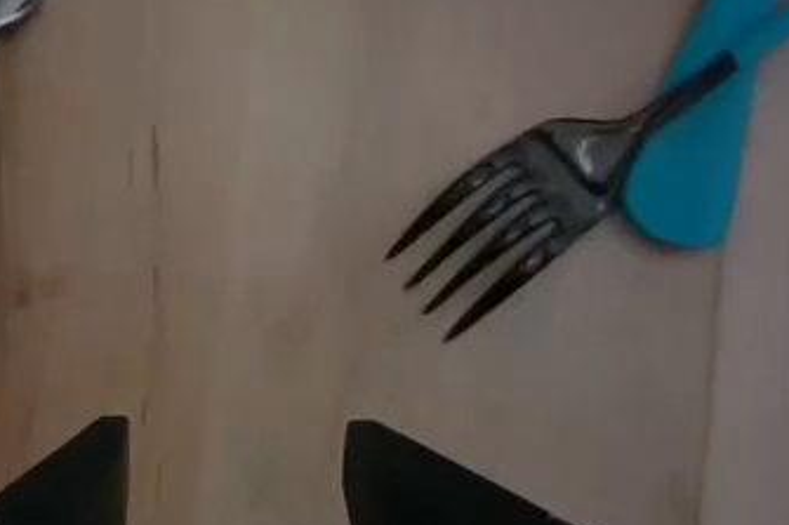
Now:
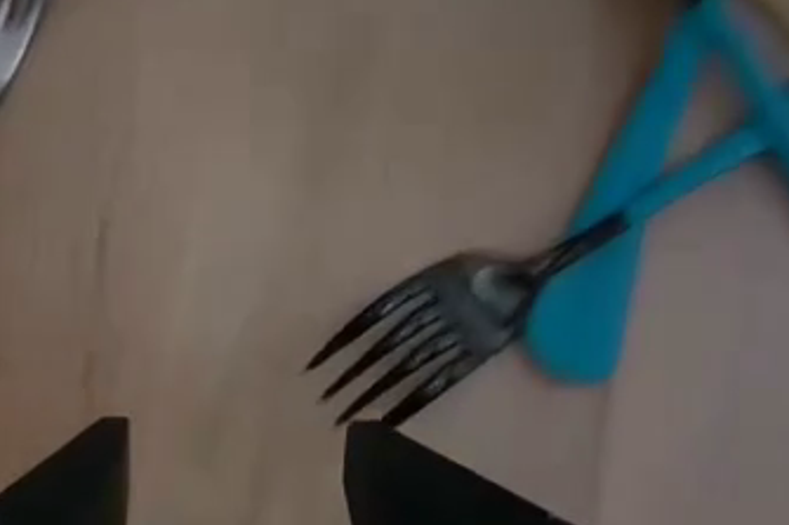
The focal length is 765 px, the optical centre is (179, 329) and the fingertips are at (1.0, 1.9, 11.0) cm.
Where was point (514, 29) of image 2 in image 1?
out of view
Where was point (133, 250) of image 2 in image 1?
[190, 153]
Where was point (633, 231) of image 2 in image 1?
[743, 74]
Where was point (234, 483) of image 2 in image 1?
[318, 387]
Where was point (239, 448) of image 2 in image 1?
[321, 350]
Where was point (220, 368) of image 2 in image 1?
[293, 267]
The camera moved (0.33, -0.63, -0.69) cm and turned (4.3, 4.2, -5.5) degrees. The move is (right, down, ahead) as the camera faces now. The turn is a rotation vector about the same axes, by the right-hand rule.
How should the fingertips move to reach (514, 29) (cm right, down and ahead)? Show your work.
Match in image 1: out of view, so can't triangulate
Estimated depth ≈ 16.1 cm
Right of the camera = (x - centre x) * depth / focal length = (514 - 179) * 16.1 / 765 = 7.1 cm
Down from the camera = (y - centre y) * depth / focal length = (29 - 329) * 16.1 / 765 = -6.3 cm
From the fingertips = (right, down, depth) - fingertips = (7.1, -6.3, 16.1) - (1.0, 1.9, 11.0) = (6.1, -8.2, 5.1) cm
Between the fingers? no
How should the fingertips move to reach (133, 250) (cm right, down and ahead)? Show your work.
Match in image 1: (190, 153)
Lens distortion: small
With the camera's turn undone = (190, 153) rotated by (-4.3, -4.2, 5.5) degrees = (148, 212)
Shift in y = 212 - 250 = -38 px
Pixels from centre = 212 - 329 = -117 px
Depth = (focal length * move down - pixels from centre * move ahead) / shift = (765 * (-0.63) - (-117) * (-0.69)) / (-38) = (-481.95 - 80.73) / (-38) = -562.68 / (-38) = 14.8 cm
Right of the camera = (x - centre x) * depth / focal length = (133 - 179) * 14.8 / 765 = -0.9 cm
Down from the camera = (y - centre y) * depth / focal length = (250 - 329) * 14.8 / 765 = -1.5 cm
From the fingertips = (right, down, depth) - fingertips = (-0.9, -1.5, 14.8) - (1.0, 1.9, 11.0) = (-1.9, -3.4, 3.8) cm
Between the fingers? no
